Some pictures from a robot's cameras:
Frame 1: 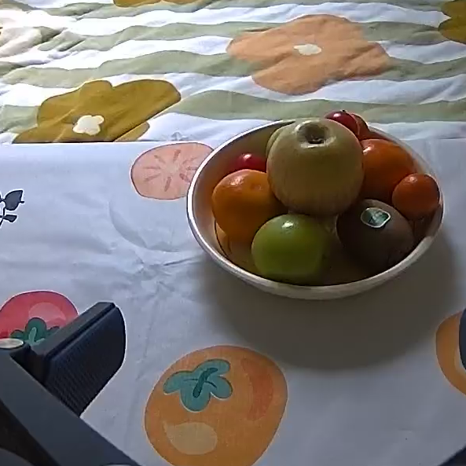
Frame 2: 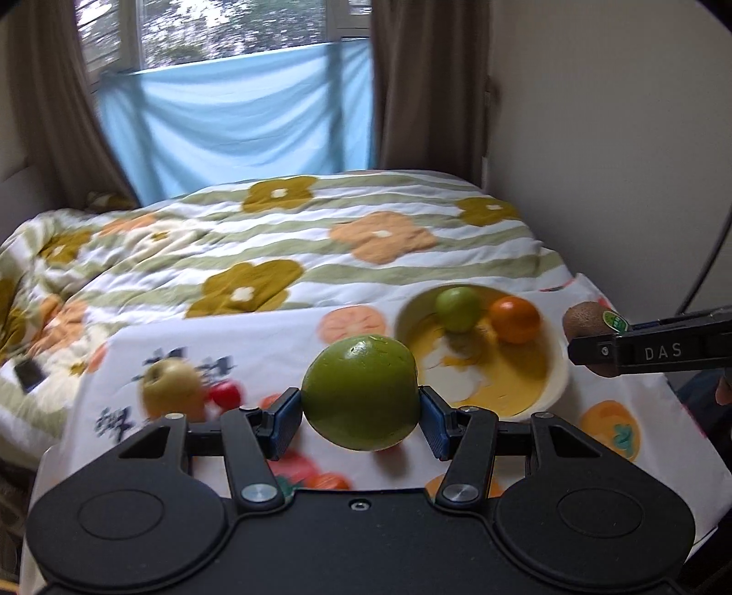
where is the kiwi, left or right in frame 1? right
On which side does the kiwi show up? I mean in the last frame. right
